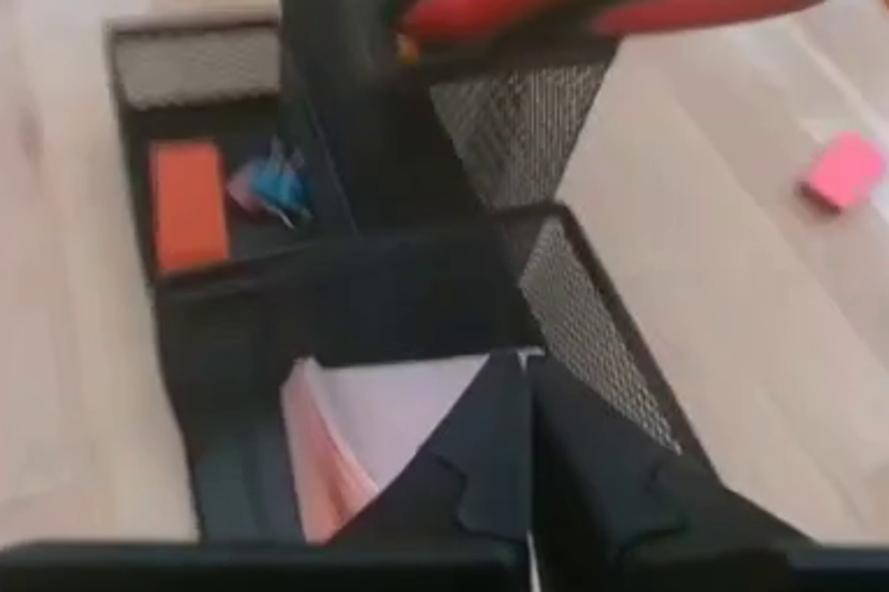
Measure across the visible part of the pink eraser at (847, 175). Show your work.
Real size ≈ 2.3 cm
Edges: (823, 151), (866, 194)
Size in pixels = sqrt((866 - 823)^2 + (194 - 151)^2) = 61 px
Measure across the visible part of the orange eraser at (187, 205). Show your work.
Real size ≈ 2.0 cm
Edges: (154, 208), (224, 203)
Size in pixels = sqrt((224 - 154)^2 + (208 - 203)^2) = 70 px
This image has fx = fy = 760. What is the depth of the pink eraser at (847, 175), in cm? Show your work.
Distance = focal length * real size / size in pixels = 760 * 2.3 / 61 = 28.7 cm
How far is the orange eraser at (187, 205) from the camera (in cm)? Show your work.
Distance = focal length * real size / size in pixels = 760 * 2.0 / 70 = 21.7 cm
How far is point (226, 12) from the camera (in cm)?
28.9
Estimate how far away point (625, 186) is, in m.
0.276
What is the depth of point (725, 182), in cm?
28.7
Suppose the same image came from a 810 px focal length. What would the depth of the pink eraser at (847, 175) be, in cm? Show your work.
Distance = focal length * real size / size in pixels = 810 * 2.3 / 61 = 30.5 cm
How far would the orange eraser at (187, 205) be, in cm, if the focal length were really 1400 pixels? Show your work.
Distance = focal length * real size / size in pixels = 1400 * 2.0 / 70 = 40.0 cm
